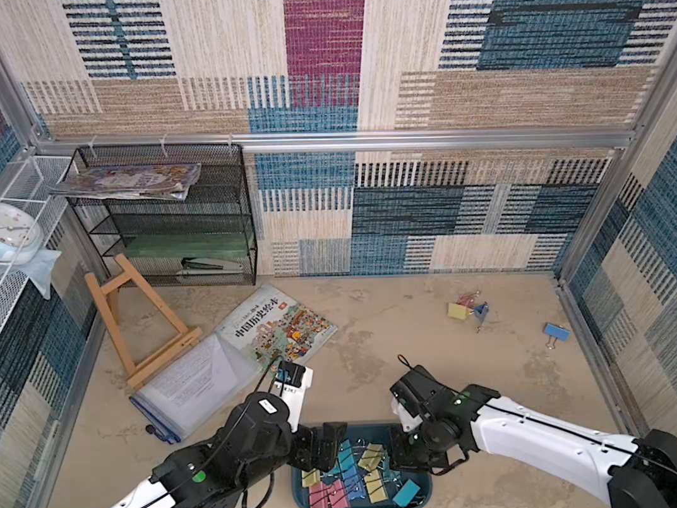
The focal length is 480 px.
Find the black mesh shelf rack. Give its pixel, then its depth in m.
(205, 237), 1.103 m
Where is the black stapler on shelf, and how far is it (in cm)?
(189, 263), 112.4 cm
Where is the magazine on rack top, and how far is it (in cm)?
(172, 181), 88.4 cm
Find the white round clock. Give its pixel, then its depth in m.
(16, 234), 0.772 m
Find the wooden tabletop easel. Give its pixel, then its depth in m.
(137, 378), 0.992 m
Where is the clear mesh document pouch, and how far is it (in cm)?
(187, 397), 100.5 cm
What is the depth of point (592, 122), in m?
0.953
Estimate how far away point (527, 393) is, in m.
1.020
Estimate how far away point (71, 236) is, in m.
1.098
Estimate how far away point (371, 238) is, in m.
1.177
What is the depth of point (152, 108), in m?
0.908
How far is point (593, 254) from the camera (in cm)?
114.5
